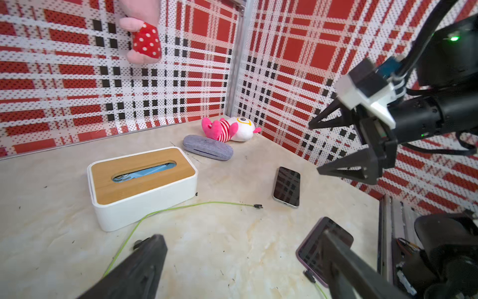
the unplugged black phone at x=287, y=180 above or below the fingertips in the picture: above
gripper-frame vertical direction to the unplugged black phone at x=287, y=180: down
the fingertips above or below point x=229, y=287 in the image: above
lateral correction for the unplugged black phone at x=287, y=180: right
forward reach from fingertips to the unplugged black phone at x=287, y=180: 0.348 m
